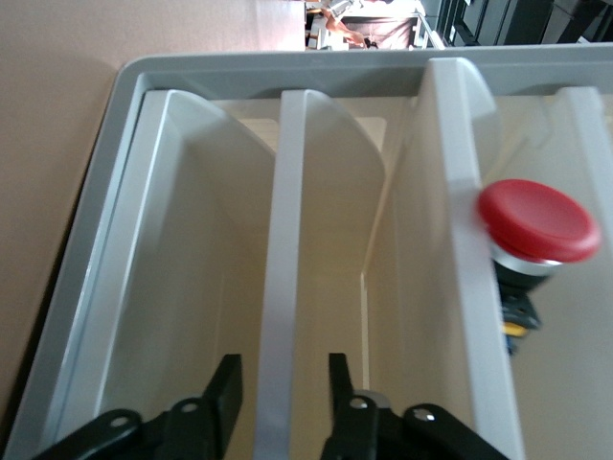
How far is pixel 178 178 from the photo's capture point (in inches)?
7.41

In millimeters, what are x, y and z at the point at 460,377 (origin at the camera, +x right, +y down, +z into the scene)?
(46, 44, 114)

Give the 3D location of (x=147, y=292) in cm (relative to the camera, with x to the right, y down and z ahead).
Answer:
(-6.9, 2.5, 15.9)

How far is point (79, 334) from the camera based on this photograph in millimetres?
132

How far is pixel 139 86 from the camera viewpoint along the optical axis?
6.88 inches

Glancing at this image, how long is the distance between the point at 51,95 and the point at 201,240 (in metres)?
0.103

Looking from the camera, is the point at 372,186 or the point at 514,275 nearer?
the point at 514,275

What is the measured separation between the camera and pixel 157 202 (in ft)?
0.549

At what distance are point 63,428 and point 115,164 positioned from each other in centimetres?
10.1

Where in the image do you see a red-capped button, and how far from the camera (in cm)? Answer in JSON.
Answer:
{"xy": [535, 221], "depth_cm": 11.7}

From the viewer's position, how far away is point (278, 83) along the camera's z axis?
0.595 feet

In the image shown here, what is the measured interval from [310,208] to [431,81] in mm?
114

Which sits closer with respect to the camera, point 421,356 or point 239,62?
point 421,356

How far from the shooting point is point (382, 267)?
0.843 ft

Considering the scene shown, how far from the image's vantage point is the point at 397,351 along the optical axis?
0.206 meters

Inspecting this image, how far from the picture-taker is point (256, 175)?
0.231 metres

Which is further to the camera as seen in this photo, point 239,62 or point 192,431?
point 239,62

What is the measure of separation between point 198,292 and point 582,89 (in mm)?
222
